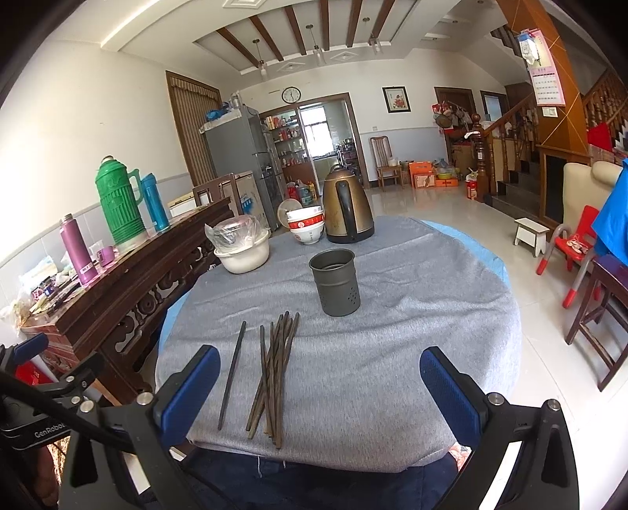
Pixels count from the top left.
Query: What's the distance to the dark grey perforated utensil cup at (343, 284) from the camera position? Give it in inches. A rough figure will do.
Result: About 16 in.
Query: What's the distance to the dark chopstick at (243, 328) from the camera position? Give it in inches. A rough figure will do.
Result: About 18 in.
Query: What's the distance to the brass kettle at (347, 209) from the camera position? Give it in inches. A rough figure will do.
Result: About 24 in.
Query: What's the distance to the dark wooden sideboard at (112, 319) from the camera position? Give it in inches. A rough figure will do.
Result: About 16 in.
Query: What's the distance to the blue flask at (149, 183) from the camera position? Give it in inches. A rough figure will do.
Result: About 27 in.
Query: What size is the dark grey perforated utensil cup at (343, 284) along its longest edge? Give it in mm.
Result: About 126 mm.
